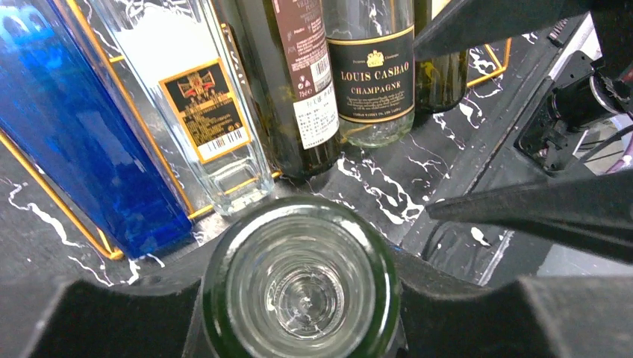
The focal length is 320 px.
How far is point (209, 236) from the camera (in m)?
0.328
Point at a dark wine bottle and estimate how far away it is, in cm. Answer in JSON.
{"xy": [278, 25], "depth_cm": 22.5}
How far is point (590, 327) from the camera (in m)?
0.031
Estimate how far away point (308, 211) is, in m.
0.077
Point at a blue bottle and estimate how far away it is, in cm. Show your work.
Pixel: (62, 119)
Opposite edges: (31, 157), (114, 104)
Span in pixels = √((114 − 31)² + (157 − 104)²) = 98 px
Actual span ≈ 5.9 cm
Depth = focal length × actual span / span in pixels = 320 × 5.9 / 98 = 19.3 cm
